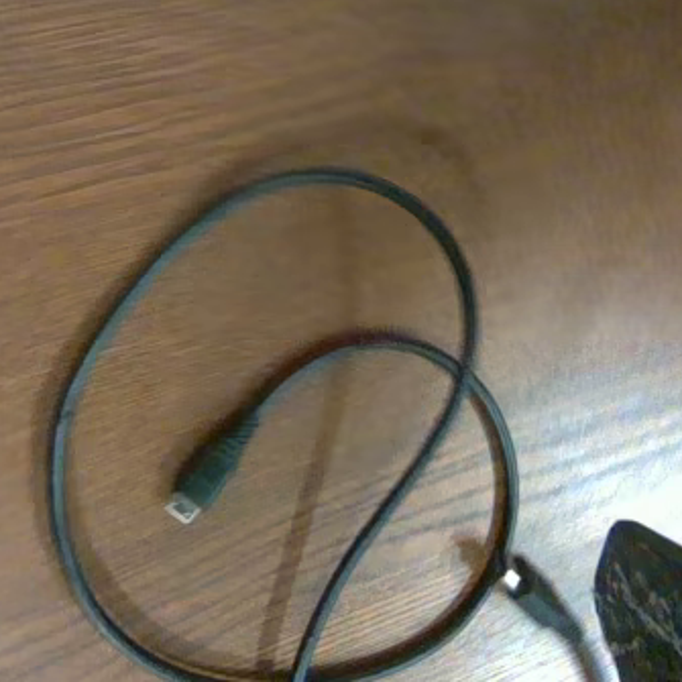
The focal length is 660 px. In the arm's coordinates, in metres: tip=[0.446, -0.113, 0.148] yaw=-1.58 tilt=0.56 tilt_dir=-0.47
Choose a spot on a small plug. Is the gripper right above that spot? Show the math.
Small plug: at (212, 465)
Going straight down, the gripper lands at: (177, 422)
Error right in the picture ≈ 0.013 m
Error up in the picture ≈ -0.016 m
Picture right, in the arm's axes = (cos(yaw), sin(yaw)) = (cos(-1.58), sin(-1.58)) = (-0.009, -1.000)
Picture up, in the arm's axes = (-sin(yaw), cos(yaw)) = (1.000, -0.009)
Move = error right · picture right + error up · picture up = 0.013 · (-0.009, -1.000) + (-0.016) · (1.000, -0.009) = (-0.016, -0.013) m
Goal = tip + move = (0.446, -0.113) + (-0.016, -0.013) = (0.430, -0.126) m
Length of the move = √((-0.016)² + (-0.013)²) = 0.021 m
Lined up (within 0.02 m)? 0.021 ≥ 0.02, so no
